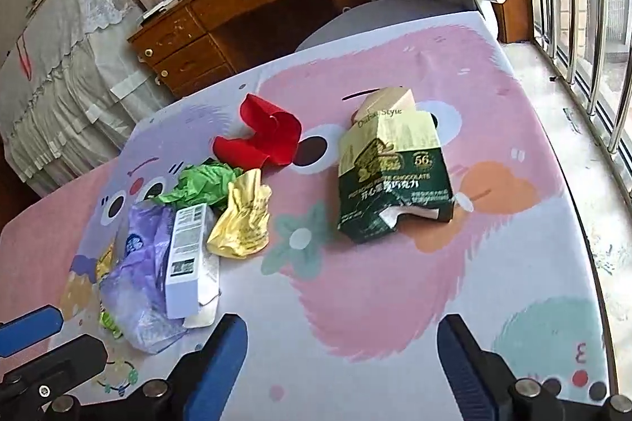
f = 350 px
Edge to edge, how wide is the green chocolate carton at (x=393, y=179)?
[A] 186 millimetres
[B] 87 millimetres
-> [B] 87 millimetres
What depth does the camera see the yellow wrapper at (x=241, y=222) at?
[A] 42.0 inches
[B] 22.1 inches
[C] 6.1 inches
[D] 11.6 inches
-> [D] 11.6 inches
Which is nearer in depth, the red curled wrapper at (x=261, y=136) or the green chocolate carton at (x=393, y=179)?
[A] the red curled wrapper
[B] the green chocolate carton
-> [B] the green chocolate carton
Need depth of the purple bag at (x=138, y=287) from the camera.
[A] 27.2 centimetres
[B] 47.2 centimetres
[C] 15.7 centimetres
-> [A] 27.2 centimetres
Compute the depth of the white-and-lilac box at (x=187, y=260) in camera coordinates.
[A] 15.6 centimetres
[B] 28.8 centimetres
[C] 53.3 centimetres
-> [B] 28.8 centimetres
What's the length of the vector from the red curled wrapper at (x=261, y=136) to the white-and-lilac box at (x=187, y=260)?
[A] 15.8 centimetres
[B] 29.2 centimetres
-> [A] 15.8 centimetres
